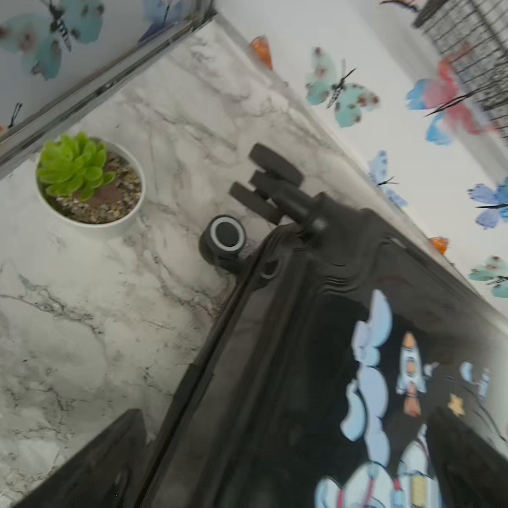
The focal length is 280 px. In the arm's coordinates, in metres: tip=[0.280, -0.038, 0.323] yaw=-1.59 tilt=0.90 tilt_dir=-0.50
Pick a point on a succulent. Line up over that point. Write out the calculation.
Succulent: pixel (73, 159)
Where the gripper would land: (155, 368)
Error right in the picture: about -0.105 m
Error up in the picture: about 0.177 m
Picture right, in the arm's axes = (cos(yaw), sin(yaw)) = (cos(-1.59), sin(-1.59)) = (-0.019, -1.000)
Picture up, in the arm's axes = (-sin(yaw), cos(yaw)) = (1.000, -0.019)
Move = error right * picture right + error up * picture up = -0.105 * (-0.019, -1.000) + 0.177 * (1.000, -0.019) = (0.179, 0.102) m
New position = tip + move = (0.280, -0.038) + (0.179, 0.102) = (0.459, 0.064) m
Length of the move = sqrt(0.179^2 + 0.102^2) = 0.206 m
Lined up already (within 0.02 m)? 0.206 >= 0.02, so no
